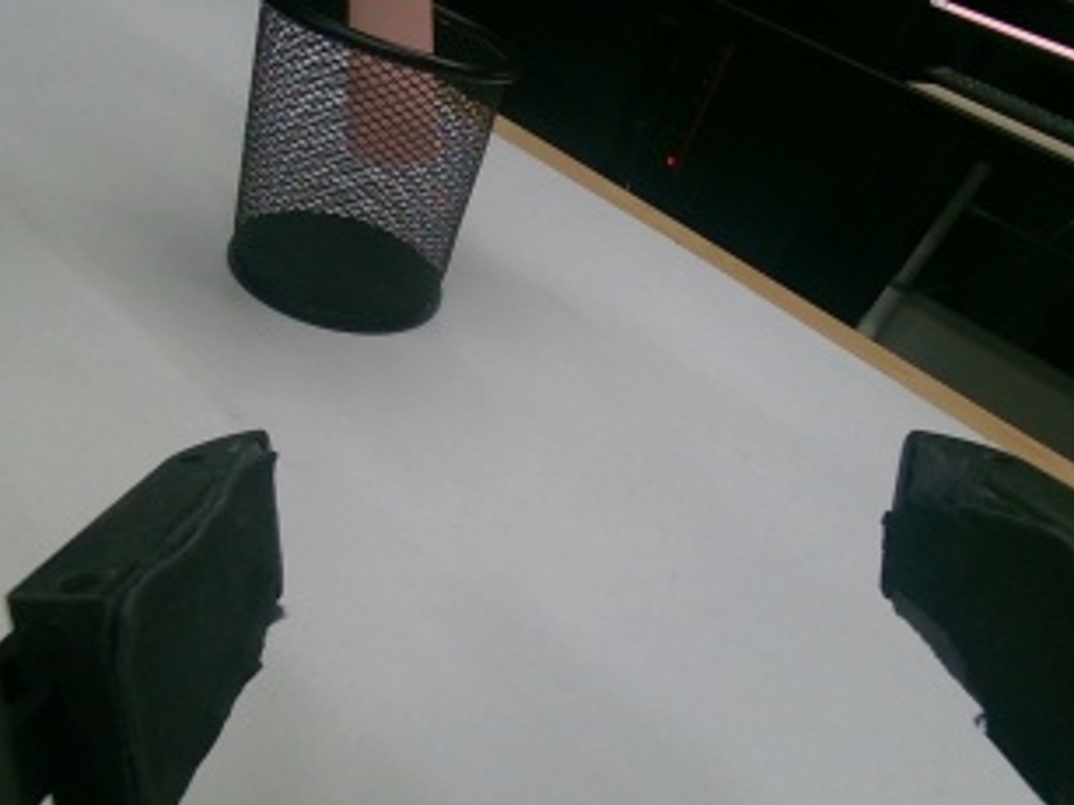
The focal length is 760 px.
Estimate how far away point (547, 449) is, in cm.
26.0
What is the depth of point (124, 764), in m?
0.062
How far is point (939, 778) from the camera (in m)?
0.201
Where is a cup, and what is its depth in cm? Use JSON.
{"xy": [362, 180], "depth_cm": 24.3}
